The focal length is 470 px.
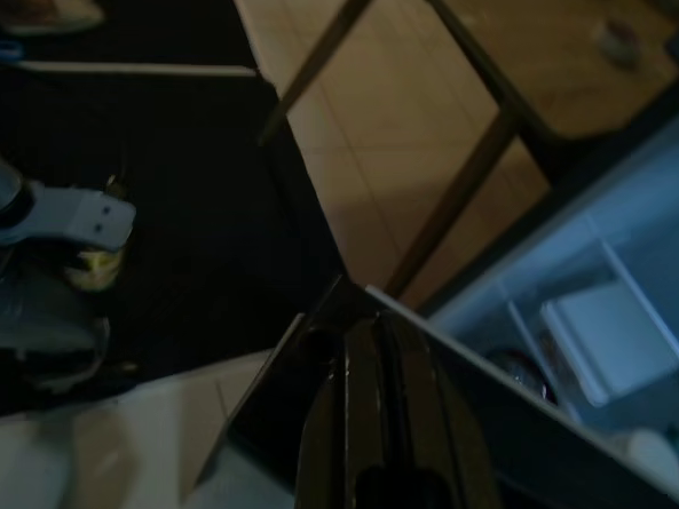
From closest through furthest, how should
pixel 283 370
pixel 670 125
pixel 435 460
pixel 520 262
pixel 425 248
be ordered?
pixel 435 460 → pixel 283 370 → pixel 670 125 → pixel 520 262 → pixel 425 248

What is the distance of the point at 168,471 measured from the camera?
0.836m

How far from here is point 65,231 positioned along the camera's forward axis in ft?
1.266

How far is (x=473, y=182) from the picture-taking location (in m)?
0.707

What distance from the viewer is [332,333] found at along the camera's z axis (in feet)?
0.396

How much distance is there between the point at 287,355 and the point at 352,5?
0.890 meters

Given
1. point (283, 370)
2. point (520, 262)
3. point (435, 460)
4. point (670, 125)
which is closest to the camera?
point (435, 460)

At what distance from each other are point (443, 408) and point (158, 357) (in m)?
0.912

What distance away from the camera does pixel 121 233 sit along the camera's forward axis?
1.359 feet

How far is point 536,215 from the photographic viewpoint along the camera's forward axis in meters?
0.433

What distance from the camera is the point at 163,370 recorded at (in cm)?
89.1

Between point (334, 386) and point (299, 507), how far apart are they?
0.89 inches

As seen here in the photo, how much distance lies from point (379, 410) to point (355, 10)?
93.3 cm

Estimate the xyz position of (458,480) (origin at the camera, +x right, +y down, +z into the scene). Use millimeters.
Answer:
(17, 33, 68)

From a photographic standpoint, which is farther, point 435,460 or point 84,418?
point 84,418

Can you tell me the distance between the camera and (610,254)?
0.500 m

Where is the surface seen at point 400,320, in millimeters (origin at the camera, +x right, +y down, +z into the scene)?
(13, 15, 103)

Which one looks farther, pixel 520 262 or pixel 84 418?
pixel 84 418

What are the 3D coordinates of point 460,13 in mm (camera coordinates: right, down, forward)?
(167, -333, 632)

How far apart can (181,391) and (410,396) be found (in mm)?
912

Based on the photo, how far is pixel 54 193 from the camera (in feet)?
1.286
